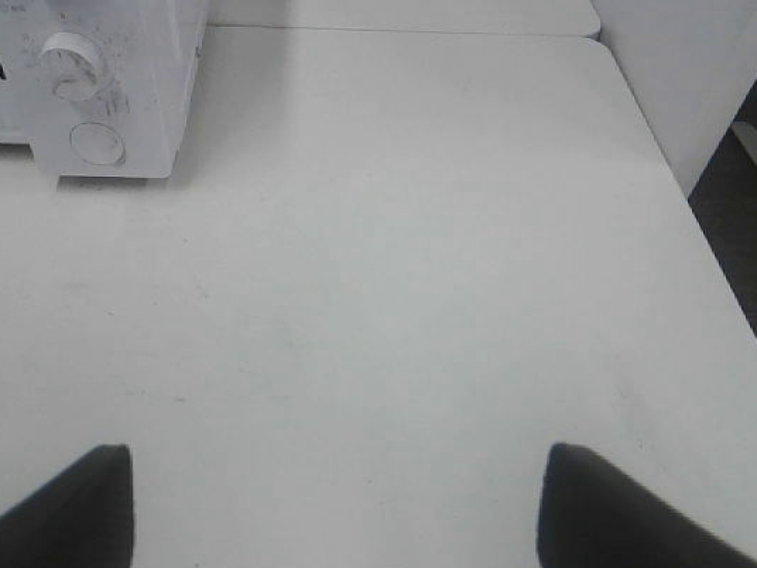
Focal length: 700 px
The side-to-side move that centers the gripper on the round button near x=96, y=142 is 15.8 cm to the left.
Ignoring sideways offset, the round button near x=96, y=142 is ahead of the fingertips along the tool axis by 39.6 cm.
